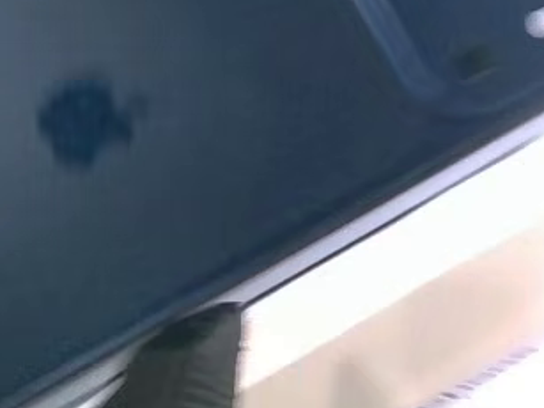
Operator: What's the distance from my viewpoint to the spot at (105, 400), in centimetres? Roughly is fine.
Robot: It's 7 cm away.
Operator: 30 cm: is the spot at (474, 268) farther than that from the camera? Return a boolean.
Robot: false
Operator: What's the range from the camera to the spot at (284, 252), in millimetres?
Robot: 123 mm from the camera.
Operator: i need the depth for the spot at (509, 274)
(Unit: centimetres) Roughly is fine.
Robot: About 16 cm from the camera.
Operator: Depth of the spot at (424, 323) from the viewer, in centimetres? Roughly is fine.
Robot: Estimated at 16 cm.
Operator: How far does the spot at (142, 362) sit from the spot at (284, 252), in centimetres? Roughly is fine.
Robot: Around 5 cm, point to point.
